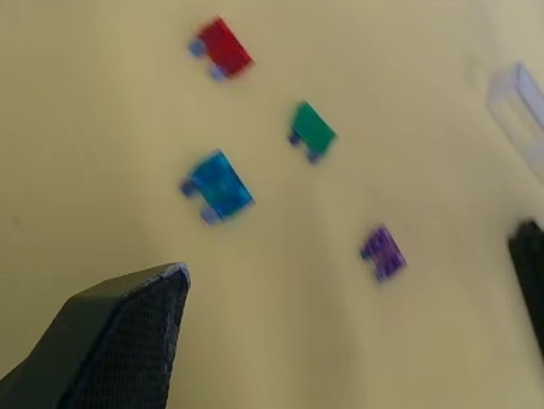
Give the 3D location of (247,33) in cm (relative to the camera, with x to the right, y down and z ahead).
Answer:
(-0.9, -6.4, 21.1)

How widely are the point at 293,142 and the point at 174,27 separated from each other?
0.055 m

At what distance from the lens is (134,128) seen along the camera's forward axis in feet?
0.534

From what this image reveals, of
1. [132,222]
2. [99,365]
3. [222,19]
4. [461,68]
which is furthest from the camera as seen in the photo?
[461,68]

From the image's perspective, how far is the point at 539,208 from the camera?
33.8 centimetres

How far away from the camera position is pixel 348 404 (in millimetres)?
174

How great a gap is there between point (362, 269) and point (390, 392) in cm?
4.5

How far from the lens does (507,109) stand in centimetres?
33.9

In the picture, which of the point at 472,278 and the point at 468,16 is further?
the point at 468,16

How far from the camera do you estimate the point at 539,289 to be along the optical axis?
0.270 meters

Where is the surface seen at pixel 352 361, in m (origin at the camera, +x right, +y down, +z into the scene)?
(0.027, 0.053, 0.183)

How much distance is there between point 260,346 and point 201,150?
0.063m

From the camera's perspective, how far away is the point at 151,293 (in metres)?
0.083

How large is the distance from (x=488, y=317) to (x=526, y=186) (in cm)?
12.4

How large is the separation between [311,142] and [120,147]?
75mm

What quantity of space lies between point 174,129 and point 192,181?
0.059ft

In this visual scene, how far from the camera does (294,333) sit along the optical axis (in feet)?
0.562

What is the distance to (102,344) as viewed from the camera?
6.7 cm

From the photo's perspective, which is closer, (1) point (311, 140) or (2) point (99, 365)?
(2) point (99, 365)

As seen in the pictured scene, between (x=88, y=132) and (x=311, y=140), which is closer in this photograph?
(x=88, y=132)

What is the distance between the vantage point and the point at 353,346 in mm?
186

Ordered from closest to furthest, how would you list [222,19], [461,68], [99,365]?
[99,365], [222,19], [461,68]

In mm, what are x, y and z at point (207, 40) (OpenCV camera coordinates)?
(-22, -56, 193)
